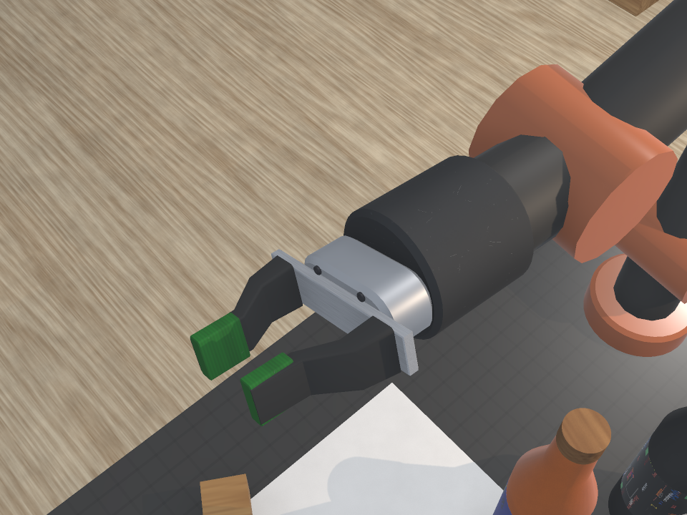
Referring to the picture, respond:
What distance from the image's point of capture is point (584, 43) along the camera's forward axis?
2.088m

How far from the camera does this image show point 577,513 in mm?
576

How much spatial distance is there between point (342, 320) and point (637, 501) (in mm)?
384

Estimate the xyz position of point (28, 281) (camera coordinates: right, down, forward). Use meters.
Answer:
(-0.613, 0.047, 1.668)

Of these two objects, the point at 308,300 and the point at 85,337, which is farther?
the point at 85,337

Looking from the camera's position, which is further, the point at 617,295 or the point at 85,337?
the point at 85,337

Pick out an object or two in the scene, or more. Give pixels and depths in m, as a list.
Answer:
- bottle (559, 470): 0.547 m

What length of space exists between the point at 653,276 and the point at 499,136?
1.089ft

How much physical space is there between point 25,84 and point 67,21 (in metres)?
0.231

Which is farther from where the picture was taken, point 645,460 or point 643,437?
point 643,437

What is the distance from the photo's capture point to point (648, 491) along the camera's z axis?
2.138 feet

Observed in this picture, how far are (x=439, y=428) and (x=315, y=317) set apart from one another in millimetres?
163

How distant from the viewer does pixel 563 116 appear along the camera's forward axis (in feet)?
1.510

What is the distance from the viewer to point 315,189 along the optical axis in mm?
1810

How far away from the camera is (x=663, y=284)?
0.735m

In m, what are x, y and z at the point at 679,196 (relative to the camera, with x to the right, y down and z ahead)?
(0.270, -0.049, 0.688)

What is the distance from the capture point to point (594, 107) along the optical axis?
18.25 inches

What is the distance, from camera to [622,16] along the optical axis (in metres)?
2.151
